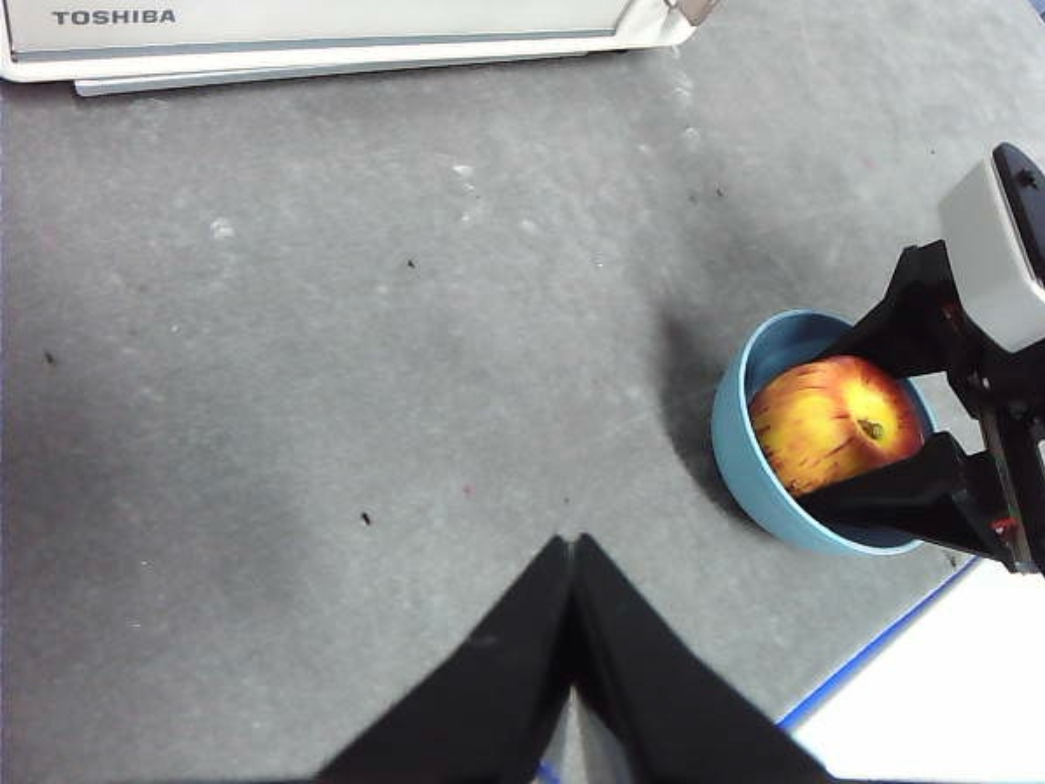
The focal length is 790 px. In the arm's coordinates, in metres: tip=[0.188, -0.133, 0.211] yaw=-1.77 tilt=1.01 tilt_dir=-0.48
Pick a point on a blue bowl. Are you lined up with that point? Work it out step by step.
Blue bowl: pixel (792, 338)
Spot straight below the gripper: (350, 746)
Offset right in the image ≈ 0.181 m
Offset up in the image ≈ 0.188 m
Image right, in the arm's axes = (cos(yaw), sin(yaw)) = (cos(-1.77), sin(-1.77)) = (-0.198, -0.980)
Image up, in the arm's axes = (-sin(yaw), cos(yaw)) = (0.980, -0.198)
Move = offset right * image right + offset up * image up = 0.181 * (-0.198, -0.980) + 0.188 * (0.980, -0.198) = (0.148, -0.215) m
New position = tip + move = (0.188, -0.133) + (0.148, -0.215) = (0.336, -0.348) m
Length of the move = sqrt(0.148^2 + (-0.215)^2) = 0.261 m
Lined up (within 0.02 m)? 0.261 >= 0.02, so no
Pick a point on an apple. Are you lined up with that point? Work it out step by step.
Apple: pixel (834, 420)
Spot straight below the gripper: (350, 746)
Offset right in the image ≈ 0.175 m
Offset up in the image ≈ 0.127 m
Image right, in the arm's axes = (cos(yaw), sin(yaw)) = (cos(-1.77), sin(-1.77)) = (-0.198, -0.980)
Image up, in the arm's axes = (-sin(yaw), cos(yaw)) = (0.980, -0.198)
Move = offset right * image right + offset up * image up = 0.175 * (-0.198, -0.980) + 0.127 * (0.980, -0.198) = (0.090, -0.197) m
New position = tip + move = (0.188, -0.133) + (0.090, -0.197) = (0.278, -0.330) m
Length of the move = sqrt(0.090^2 + (-0.197)^2) = 0.217 m
Lined up (within 0.02 m)? 0.217 >= 0.02, so no
